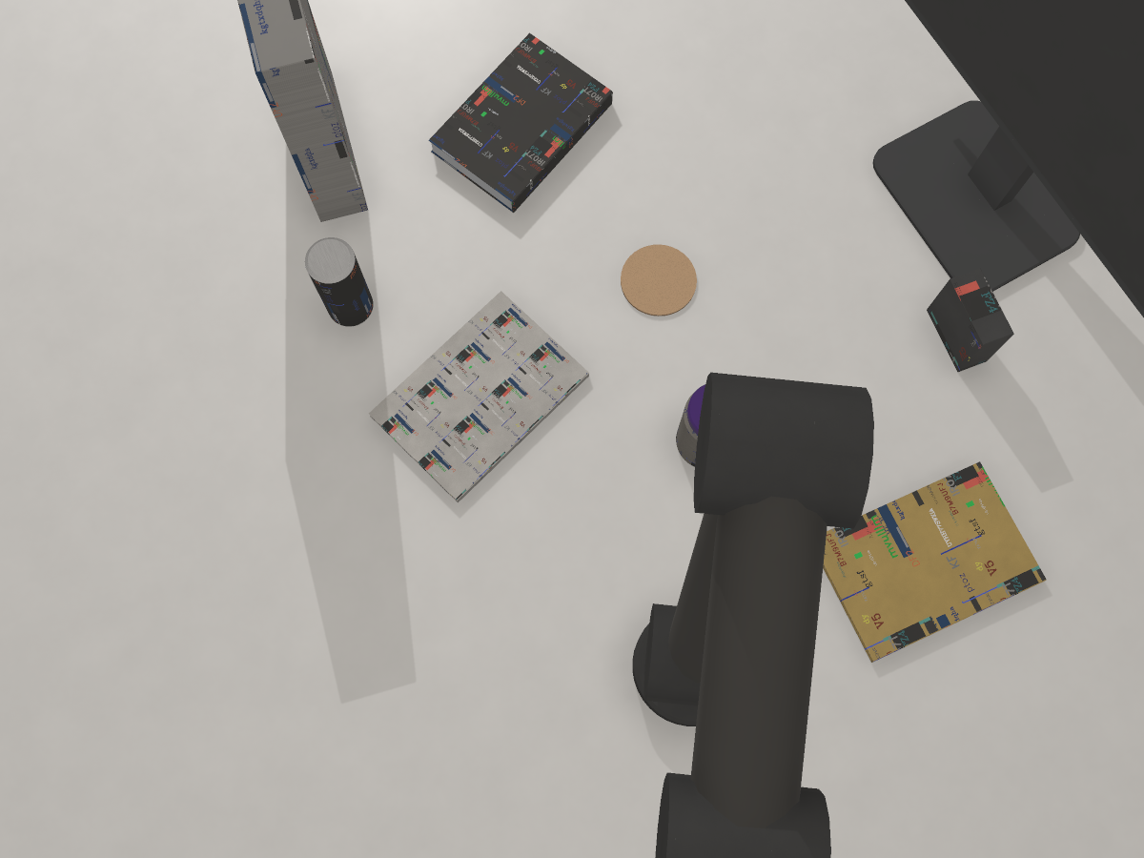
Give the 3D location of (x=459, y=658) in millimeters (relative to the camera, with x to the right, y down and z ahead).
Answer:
(-121, 245, 1289)

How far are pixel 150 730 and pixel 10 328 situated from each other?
0.496 metres

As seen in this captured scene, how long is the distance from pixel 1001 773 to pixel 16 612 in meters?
1.061

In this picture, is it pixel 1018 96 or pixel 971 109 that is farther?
pixel 971 109

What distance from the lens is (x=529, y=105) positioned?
144.6 cm

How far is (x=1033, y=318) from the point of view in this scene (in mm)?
1400

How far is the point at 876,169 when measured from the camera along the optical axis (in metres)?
1.445

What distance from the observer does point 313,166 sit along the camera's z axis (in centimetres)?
131.1

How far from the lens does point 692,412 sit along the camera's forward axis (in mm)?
1241

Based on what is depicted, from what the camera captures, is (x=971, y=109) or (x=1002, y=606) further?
(x=971, y=109)

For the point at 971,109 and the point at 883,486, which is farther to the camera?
the point at 971,109

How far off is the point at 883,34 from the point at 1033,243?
32.8cm

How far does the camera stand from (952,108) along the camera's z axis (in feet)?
4.850

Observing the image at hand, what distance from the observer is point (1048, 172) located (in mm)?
1279

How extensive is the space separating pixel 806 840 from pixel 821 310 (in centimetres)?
77.1

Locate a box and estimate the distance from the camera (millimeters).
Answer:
(304, 102), 1196 millimeters

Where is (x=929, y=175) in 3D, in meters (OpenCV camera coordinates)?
(0.427, -0.303, 1.441)

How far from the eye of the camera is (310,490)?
1340 mm
